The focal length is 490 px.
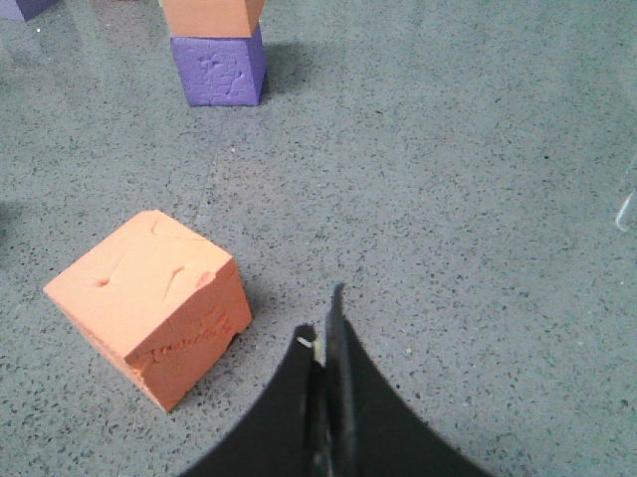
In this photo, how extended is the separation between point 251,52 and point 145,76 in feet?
0.416

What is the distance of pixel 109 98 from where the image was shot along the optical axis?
42.5cm

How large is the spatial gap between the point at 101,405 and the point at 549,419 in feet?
0.705

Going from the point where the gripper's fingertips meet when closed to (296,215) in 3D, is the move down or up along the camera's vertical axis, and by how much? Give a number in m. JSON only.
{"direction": "up", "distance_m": 0.040}

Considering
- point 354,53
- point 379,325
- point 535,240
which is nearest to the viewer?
point 379,325

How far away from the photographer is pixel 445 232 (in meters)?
0.304

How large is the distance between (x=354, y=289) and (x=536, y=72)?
26.6 cm

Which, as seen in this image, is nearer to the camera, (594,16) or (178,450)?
(178,450)

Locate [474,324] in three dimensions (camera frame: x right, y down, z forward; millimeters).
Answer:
(84, 52, 262)

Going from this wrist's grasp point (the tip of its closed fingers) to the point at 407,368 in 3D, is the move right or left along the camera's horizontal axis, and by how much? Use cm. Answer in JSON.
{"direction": "right", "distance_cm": 4.4}

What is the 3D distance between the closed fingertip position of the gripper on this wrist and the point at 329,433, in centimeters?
1.8

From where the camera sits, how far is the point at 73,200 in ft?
1.131

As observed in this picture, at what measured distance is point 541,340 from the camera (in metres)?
0.253

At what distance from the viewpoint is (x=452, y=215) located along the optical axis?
0.313 metres

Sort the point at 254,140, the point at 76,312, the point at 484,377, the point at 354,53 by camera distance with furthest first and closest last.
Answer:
the point at 354,53
the point at 254,140
the point at 484,377
the point at 76,312

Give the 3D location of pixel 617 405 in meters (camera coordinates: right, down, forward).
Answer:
(0.141, 0.083, 0.230)

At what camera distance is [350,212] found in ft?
1.053

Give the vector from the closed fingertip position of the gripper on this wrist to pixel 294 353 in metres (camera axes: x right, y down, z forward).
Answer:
(-0.007, -0.007, -0.020)

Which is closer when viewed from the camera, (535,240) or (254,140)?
(535,240)

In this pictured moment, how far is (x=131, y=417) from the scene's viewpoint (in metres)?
0.240

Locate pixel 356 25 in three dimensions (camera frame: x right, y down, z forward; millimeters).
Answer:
(41, -199, 485)

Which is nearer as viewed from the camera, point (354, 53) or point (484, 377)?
point (484, 377)

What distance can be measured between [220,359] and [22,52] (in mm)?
414

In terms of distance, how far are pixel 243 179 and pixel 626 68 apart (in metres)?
0.328

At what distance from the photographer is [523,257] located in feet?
0.944

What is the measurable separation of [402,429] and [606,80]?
16.56 inches

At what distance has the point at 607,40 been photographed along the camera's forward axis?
438mm
